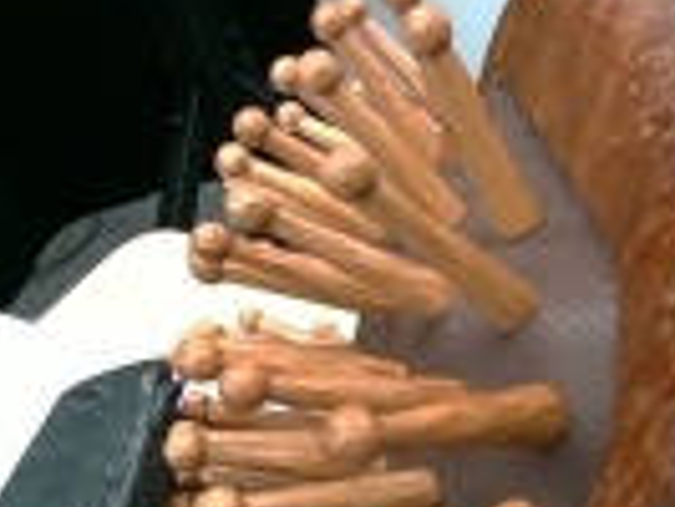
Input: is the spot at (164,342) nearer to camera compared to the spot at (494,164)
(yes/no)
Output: No.
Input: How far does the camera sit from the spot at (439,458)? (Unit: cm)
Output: 8.3
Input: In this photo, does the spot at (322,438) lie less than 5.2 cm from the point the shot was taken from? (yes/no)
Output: No.
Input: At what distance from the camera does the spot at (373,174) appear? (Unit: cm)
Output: 8.9
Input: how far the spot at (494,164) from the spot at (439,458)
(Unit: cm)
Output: 2.3
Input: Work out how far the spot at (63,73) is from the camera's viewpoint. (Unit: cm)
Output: 154.8
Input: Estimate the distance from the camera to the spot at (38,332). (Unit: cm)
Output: 50.5
